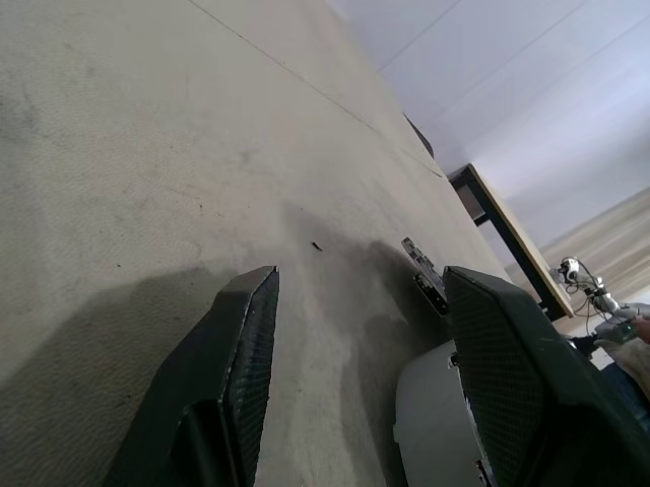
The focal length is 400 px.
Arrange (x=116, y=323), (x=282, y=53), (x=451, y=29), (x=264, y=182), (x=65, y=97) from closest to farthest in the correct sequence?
(x=116, y=323), (x=65, y=97), (x=264, y=182), (x=282, y=53), (x=451, y=29)

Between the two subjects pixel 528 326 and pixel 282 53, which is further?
pixel 282 53

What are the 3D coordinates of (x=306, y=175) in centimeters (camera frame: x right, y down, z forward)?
(-1.1, -3.7, 21.0)

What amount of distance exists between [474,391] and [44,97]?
0.429 feet

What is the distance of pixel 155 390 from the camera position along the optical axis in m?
0.064

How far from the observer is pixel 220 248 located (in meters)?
0.125

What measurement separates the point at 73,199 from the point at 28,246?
1.8 centimetres

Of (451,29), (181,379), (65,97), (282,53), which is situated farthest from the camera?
(451,29)

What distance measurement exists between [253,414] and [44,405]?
3.7 centimetres

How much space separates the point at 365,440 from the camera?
0.417 ft

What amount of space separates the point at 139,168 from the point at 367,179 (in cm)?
19.7

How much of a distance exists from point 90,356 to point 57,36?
0.342 feet

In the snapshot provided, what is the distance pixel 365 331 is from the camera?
16.8cm

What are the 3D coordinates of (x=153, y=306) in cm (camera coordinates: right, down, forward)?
(-4.1, 1.5, 9.4)

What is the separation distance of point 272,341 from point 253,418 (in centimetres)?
3.1

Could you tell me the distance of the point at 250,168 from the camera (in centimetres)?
16.8

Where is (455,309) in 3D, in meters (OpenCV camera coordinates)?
(0.036, 0.018, 0.109)

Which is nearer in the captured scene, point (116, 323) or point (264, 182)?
point (116, 323)

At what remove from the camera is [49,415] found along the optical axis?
0.220 feet

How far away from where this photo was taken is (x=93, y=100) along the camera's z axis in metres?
0.117

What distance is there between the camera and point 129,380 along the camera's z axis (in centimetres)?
8.0

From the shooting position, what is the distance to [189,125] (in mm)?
150

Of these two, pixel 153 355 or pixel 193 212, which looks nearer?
pixel 153 355
